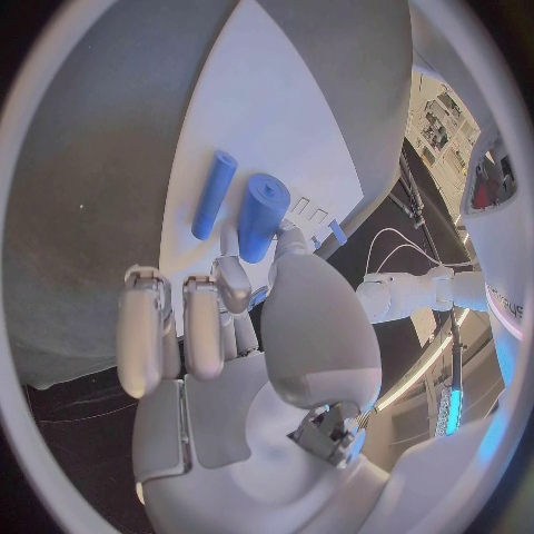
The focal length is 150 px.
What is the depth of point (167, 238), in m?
0.100
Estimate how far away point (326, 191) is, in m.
0.179
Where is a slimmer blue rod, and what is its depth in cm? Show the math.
Pixel: (214, 195)
Edge pixels: (199, 239), (227, 154)
Size in pixels = √((227 - 199)² + (239 - 154)²) = 89 px
Actual size ≈ 5.0 cm
Distance = focal length × actual size / size in pixels = 150 × 5.0 / 89 = 8.4 cm
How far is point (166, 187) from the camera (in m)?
0.076
